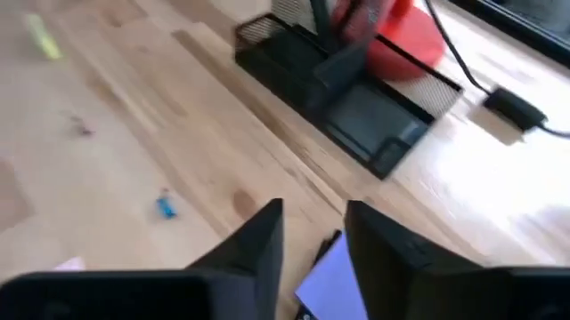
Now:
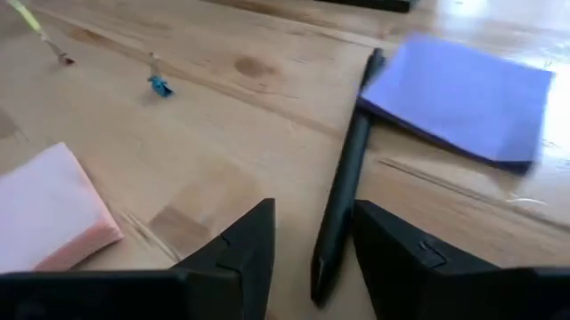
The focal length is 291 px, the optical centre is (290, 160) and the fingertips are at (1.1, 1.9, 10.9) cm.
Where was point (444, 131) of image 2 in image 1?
out of view
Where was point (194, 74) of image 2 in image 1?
[198, 195]
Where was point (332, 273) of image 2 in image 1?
out of view
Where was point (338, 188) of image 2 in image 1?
out of view
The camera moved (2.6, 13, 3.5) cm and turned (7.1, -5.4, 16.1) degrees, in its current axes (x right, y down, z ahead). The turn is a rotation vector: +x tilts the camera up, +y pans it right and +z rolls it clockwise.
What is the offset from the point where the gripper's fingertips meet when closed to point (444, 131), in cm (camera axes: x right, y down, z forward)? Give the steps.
Match in image 1: out of view, so can't triangulate
Estimated depth ≈ 13.1 cm
Right of the camera = (x - centre x) * depth / focal length = (444 - 290) * 13.1 / 291 = 6.9 cm
Down from the camera = (y - centre y) * depth / focal length = (131 - 160) * 13.1 / 291 = -1.3 cm
From the fingertips = (right, down, depth) - fingertips = (6.9, -1.3, 13.1) - (1.1, 1.9, 10.9) = (5.8, -3.2, 2.2) cm
Would closing now pinch that exact spot? no
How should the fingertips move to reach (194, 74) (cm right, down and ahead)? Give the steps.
Match in image 1: (198, 195)
Lens distortion: small
Without the rotation = (198, 195) rotated by (-7.1, 5.4, -16.1) degrees = (243, 251)
Parallax in y = 251 - 74 = 177 px
Pixels from centre = 251 - 160 = 91 px
Depth = (focal length * move down - pixels from centre * move ahead) / parallax = (291 * 13 - 91 * 3.5) / 177 = (3783 - 318.5) / 177 = 3464.5 / 177 = 19.6 cm
Right of the camera = (x - centre x) * depth / focal length = (194 - 290) * 19.6 / 291 = -6.5 cm
Down from the camera = (y - centre y) * depth / focal length = (74 - 160) * 19.6 / 291 = -5.8 cm
From the fingertips = (right, down, depth) - fingertips = (-6.5, -5.8, 19.6) - (1.1, 1.9, 10.9) = (-7.6, -7.7, 8.7) cm
Would closing now pinch that exact spot? no
